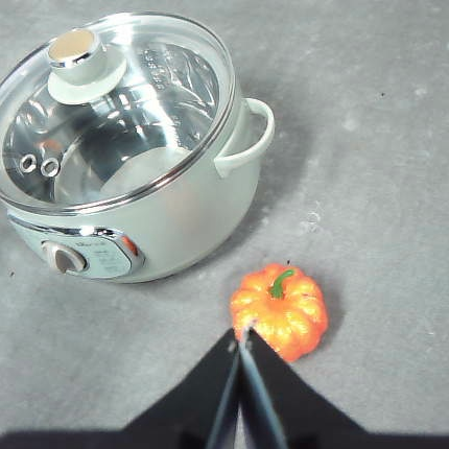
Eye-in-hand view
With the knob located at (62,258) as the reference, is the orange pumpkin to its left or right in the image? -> Right
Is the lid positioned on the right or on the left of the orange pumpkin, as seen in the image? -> Left
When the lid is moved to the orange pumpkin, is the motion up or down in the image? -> Down
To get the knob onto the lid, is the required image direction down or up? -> Up
